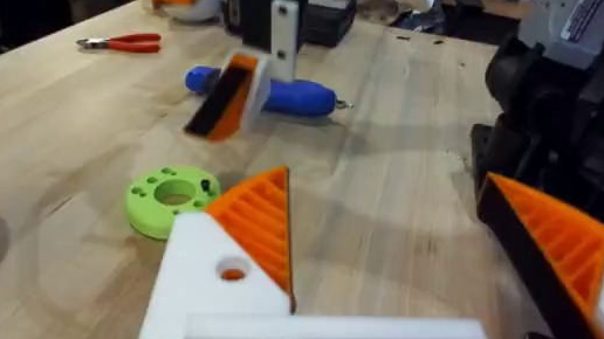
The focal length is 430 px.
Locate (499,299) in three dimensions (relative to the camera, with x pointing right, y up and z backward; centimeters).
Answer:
(16.3, -10.8, -36.1)

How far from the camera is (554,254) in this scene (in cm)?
17.5

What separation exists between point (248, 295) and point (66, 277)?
0.886 ft

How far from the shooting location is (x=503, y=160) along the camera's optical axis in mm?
464

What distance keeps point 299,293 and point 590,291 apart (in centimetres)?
22.8

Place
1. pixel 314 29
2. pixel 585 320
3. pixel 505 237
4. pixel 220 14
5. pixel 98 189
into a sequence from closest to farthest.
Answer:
1. pixel 585 320
2. pixel 505 237
3. pixel 98 189
4. pixel 314 29
5. pixel 220 14

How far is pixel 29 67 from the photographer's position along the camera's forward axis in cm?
61.3

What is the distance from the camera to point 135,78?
0.61 metres

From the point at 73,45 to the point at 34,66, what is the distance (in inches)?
3.65

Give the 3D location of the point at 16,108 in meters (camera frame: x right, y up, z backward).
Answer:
(-0.356, 0.077, -0.518)

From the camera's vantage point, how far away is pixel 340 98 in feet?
2.06

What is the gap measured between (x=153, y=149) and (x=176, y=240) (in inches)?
14.37

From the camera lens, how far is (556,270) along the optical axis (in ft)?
0.55

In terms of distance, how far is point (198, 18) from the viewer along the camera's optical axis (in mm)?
818

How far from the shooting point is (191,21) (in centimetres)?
82.7

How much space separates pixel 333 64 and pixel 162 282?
0.64 m

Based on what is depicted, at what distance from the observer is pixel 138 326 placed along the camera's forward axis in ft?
1.00

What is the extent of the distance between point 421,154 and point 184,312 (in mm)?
454

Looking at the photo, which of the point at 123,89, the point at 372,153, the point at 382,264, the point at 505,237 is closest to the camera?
the point at 505,237

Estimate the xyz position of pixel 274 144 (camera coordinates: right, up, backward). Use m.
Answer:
(-0.033, 0.030, -0.511)

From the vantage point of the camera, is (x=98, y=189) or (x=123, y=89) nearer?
(x=98, y=189)

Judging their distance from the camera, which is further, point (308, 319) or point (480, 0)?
point (480, 0)

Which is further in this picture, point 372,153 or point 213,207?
point 372,153
